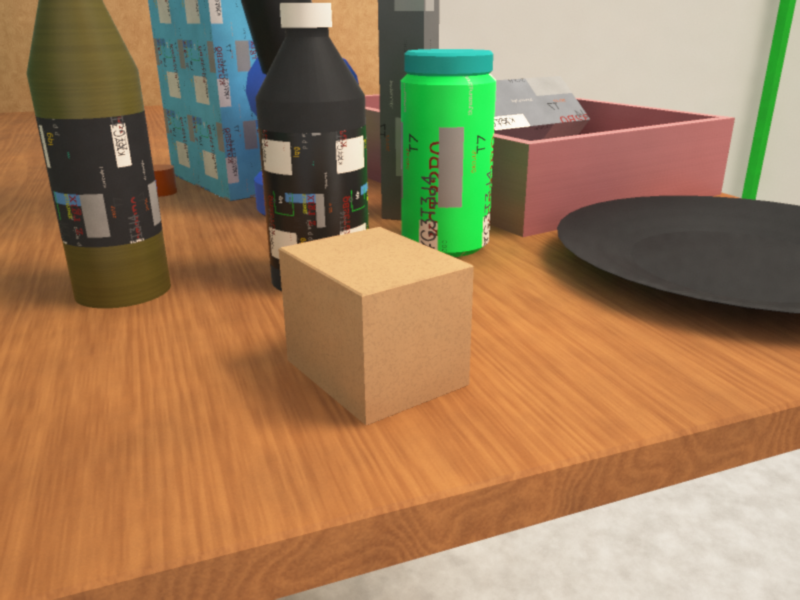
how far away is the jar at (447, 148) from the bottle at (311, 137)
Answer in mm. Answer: Approximately 111 mm
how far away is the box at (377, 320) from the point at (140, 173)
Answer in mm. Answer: Approximately 210 mm
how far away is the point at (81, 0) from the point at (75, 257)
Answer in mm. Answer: Approximately 146 mm
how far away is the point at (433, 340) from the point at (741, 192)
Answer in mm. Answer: Approximately 2843 mm
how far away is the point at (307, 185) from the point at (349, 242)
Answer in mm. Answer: Approximately 87 mm
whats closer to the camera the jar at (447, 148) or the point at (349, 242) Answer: The point at (349, 242)
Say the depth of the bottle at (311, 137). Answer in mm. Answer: Approximately 393 mm
